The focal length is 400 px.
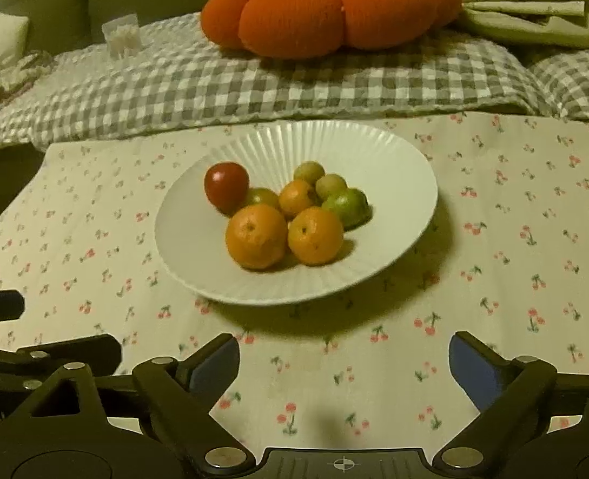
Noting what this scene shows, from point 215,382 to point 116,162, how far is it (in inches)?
17.63

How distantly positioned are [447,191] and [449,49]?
0.25 meters

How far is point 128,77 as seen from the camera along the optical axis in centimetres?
52.6

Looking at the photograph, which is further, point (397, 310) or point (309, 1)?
point (309, 1)

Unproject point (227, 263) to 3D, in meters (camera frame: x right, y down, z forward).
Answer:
(-0.047, 0.017, 0.281)

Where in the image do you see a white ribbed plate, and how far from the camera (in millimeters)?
[388,171], 311 millimeters

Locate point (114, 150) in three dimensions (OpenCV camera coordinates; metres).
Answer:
(-0.247, -0.119, 0.502)

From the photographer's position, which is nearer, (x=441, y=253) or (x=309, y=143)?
(x=441, y=253)

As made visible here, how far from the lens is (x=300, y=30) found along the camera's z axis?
406 mm

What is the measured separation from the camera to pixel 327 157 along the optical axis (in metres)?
0.35

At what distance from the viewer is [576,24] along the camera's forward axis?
40.6cm

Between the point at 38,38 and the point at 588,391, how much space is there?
1.45m

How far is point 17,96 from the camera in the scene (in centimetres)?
77.9

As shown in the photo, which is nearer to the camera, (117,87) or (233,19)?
(233,19)

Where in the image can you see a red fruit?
[226,186]

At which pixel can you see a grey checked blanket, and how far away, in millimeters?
(291, 85), 451 millimeters

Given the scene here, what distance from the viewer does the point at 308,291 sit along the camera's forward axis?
0.731 feet

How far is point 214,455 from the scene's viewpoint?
0.06 m

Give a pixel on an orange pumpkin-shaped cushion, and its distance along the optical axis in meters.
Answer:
(334, 6), 0.395 meters

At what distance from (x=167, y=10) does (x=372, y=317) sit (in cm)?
100.2

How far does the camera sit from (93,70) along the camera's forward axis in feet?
2.01

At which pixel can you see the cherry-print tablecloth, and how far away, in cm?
[561,258], 24.6 cm
